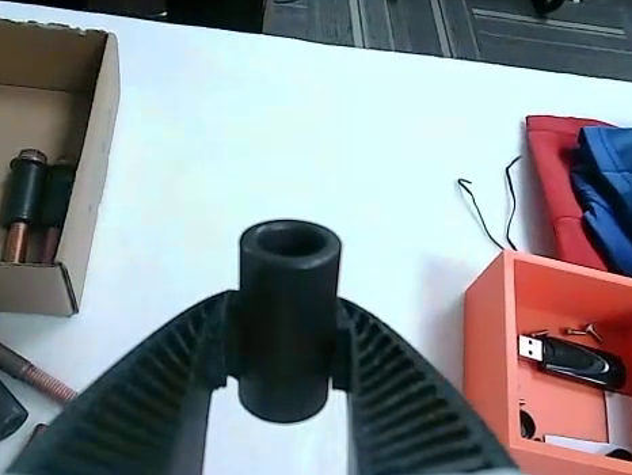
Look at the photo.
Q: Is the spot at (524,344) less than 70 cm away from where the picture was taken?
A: yes
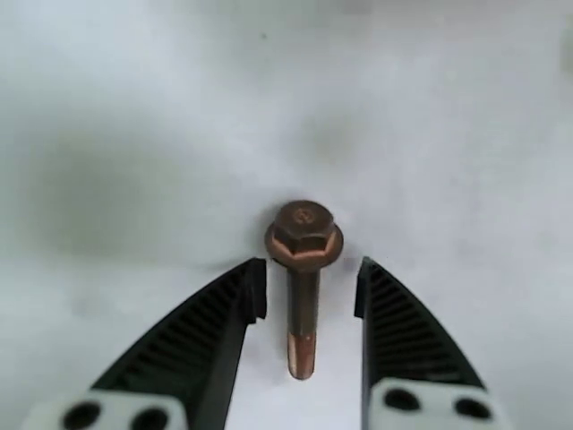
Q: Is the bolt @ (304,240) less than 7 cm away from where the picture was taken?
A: no
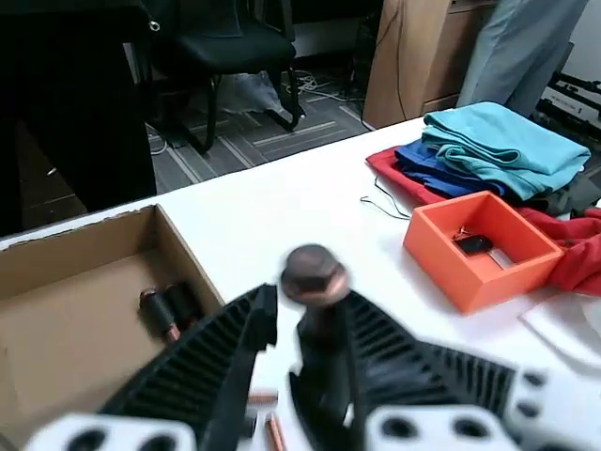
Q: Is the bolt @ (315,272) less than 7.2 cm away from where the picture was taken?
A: no
